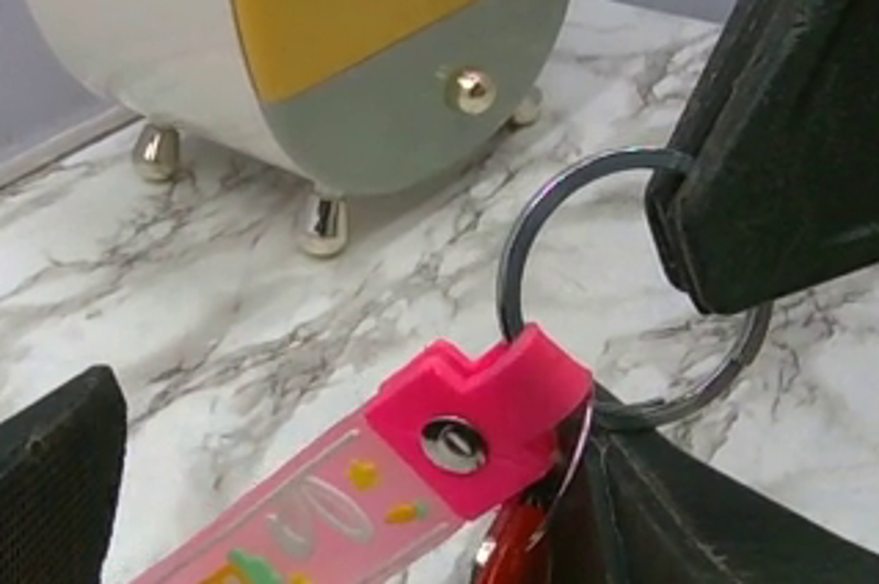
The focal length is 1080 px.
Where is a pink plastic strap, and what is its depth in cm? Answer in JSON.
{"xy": [356, 505], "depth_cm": 12.7}
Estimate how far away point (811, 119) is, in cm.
10.5
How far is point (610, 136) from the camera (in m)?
0.570
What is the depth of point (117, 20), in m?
0.467
